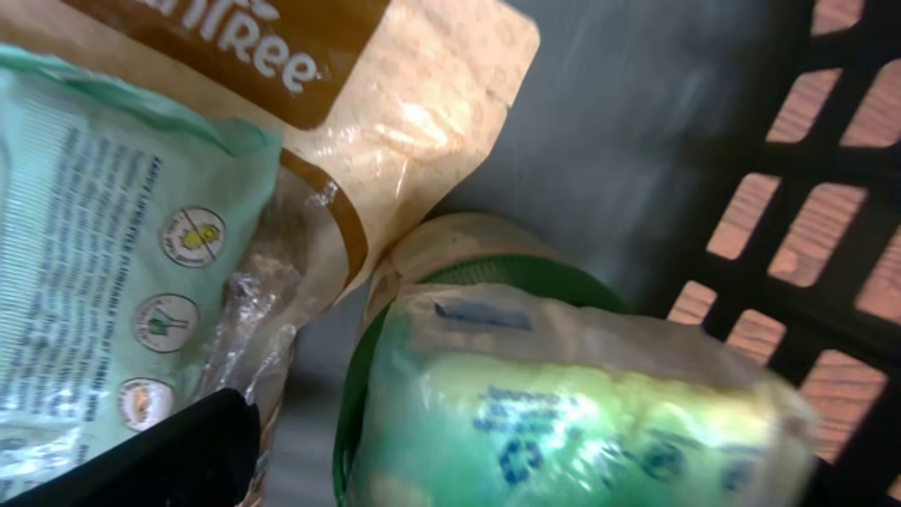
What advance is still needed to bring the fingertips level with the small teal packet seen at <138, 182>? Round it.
0.02 m
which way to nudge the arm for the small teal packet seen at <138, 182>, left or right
left
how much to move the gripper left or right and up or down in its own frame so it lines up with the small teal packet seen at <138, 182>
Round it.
left by 0.06 m and up by 0.04 m
